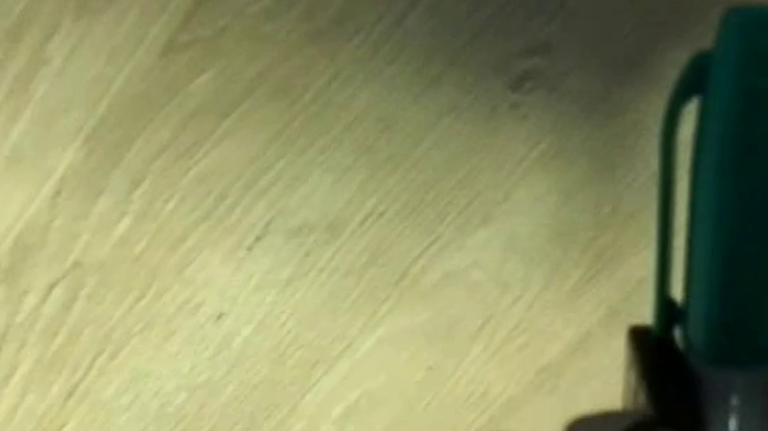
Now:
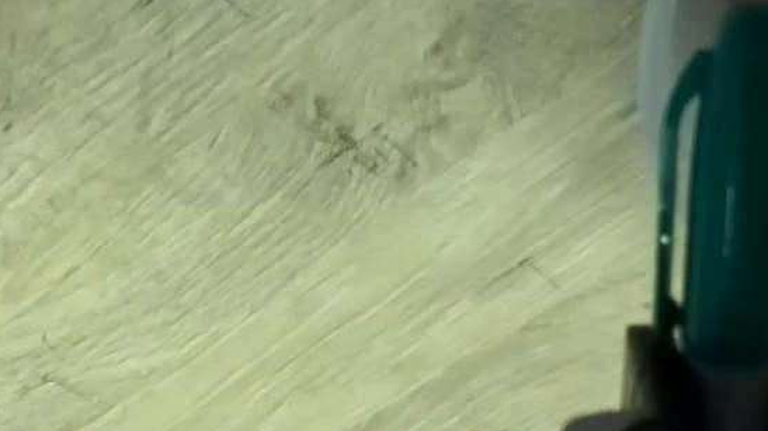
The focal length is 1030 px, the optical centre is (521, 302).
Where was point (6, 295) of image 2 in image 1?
out of view
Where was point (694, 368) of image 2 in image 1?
on the gripper
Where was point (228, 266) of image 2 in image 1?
out of view
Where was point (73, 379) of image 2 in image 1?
out of view
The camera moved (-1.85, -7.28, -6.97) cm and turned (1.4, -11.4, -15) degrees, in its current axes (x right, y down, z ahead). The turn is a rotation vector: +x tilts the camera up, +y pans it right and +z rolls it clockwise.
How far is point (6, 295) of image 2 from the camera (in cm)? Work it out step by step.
In image 1: out of view, so can't triangulate
Estimated depth ≈ 30.6 cm
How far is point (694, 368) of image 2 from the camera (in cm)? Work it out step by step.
In image 1: it moves with the camera, so can't triangulate
Estimated depth ≈ 15.3 cm
